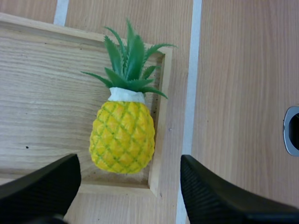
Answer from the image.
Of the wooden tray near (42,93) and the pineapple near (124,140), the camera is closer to the pineapple.
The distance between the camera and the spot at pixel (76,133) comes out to 18.8 cm.
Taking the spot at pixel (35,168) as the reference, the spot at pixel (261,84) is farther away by 6.6 cm.
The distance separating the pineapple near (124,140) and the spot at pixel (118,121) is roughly 1.5 cm.
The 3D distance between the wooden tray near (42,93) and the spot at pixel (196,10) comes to 21.3 cm.
